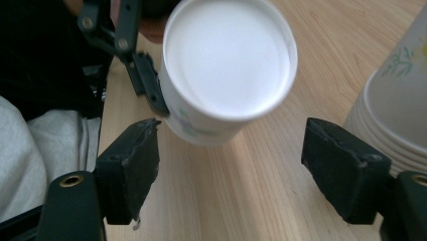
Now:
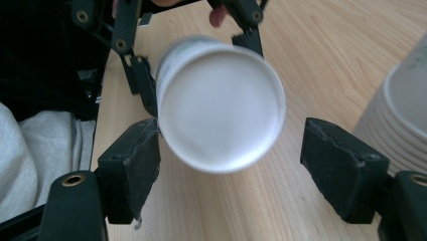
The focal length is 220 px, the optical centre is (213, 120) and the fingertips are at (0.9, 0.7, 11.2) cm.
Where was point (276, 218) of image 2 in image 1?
[268, 210]
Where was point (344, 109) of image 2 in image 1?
[339, 107]
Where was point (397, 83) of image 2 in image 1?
[373, 88]
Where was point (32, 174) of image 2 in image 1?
[41, 170]
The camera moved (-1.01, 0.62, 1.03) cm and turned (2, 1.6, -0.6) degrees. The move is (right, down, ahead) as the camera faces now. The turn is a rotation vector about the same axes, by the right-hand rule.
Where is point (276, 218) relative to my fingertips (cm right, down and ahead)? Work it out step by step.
Match in image 1: (268, 210)
Lens distortion: small
With the camera's turn undone = (268, 210) rotated by (-2, -1.6, 0.6) degrees = (261, 219)
Disparity in x = 261 − 276 = -15 px
Pixels from centre = 261 − 213 = 48 px
Depth = (focal length × move right − pixels from centre × move ahead) / disparity = (220 × (-1.01) − 48 × 1.03) / (-15) = (-222.2 − 49.44) / (-15) = -271.64 / (-15) = 18.1 cm
Right of the camera ≈ 5.3 cm
Down from the camera ≈ 8.2 cm
From the fingertips = (right, down, depth) − fingertips = (5.3, 8.2, 18.1) − (0.9, 0.7, 11.2) = (4.4, 7.5, 6.9) cm
Would the fingertips close on that exact spot? no
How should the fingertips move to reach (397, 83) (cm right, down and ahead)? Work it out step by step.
Match in image 1: (373, 88)
Lens distortion: small
With the camera's turn undone = (373, 88) rotated by (-2, -1.6, 0.6) degrees = (363, 98)
Disparity in x = 363 − 397 = -34 px
Pixels from centre = 363 − 213 = 150 px
Depth = (focal length × move right − pixels from centre × move ahead) / disparity = (220 × (-1.01) − 150 × 1.03) / (-34) = (-222.2 − 154.5) / (-34) = -376.7 / (-34) = 11.1 cm
Right of the camera = (x − centre x) × depth / focal length = (397 − 213) × 11.1 / 220 = 9.3 cm
Down from the camera = (y − centre y) × depth / focal length = (83 − 120) × 11.1 / 220 = -1.9 cm
From the fingertips = (right, down, depth) − fingertips = (9.3, -1.9, 11.1) − (0.9, 0.7, 11.2) = (8.4, -2.6, -0.1) cm
Would the fingertips close on that exact spot? no
